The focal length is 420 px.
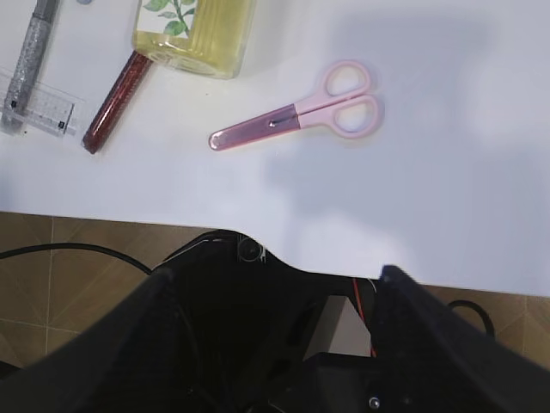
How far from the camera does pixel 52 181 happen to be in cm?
35.2

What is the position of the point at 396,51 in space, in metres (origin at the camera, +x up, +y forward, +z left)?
(0.093, 0.283, -0.080)

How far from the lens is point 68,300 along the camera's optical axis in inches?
49.59

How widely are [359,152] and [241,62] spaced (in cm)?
10.9

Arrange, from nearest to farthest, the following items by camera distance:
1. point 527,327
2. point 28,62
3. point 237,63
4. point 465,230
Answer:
point 465,230 < point 237,63 < point 28,62 < point 527,327

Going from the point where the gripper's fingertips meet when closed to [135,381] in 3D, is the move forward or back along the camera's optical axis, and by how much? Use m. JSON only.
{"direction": "back", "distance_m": 0.034}

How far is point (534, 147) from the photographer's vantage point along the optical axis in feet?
0.861

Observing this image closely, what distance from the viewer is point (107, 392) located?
7.3 centimetres

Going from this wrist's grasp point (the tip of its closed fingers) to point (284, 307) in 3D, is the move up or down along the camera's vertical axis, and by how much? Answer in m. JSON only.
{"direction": "down", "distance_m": 0.189}

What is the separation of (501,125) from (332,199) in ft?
0.380

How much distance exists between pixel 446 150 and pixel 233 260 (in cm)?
69.9

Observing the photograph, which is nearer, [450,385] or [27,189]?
[450,385]

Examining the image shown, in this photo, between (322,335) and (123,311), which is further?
(322,335)

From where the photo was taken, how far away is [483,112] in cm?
27.0

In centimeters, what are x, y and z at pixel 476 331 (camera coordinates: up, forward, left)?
(-2.8, 8.4, -3.9)

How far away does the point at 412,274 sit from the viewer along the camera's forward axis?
28.0 centimetres

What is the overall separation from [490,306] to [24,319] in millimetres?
1311

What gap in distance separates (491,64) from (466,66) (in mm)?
14

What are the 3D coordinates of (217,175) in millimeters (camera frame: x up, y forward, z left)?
(11, 315, 44)

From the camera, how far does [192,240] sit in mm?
1147

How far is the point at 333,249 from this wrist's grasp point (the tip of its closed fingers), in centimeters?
17.8

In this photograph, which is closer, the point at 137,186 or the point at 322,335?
the point at 137,186

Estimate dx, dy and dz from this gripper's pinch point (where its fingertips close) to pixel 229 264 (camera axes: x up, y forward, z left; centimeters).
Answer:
(-13.4, 78.1, 9.9)

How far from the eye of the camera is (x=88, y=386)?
66 mm

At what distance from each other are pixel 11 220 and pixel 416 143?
1.374 meters

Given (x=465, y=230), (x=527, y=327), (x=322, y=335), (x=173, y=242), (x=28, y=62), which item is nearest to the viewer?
(x=465, y=230)

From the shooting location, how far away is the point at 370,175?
287 mm
